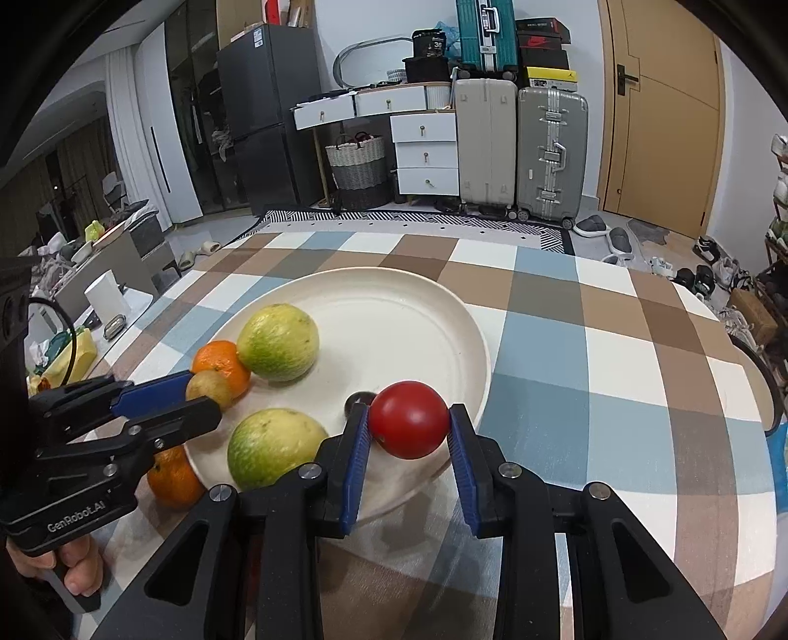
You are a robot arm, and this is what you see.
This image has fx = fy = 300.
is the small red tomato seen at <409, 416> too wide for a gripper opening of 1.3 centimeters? Yep.
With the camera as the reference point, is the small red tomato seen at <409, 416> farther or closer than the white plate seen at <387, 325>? Closer.
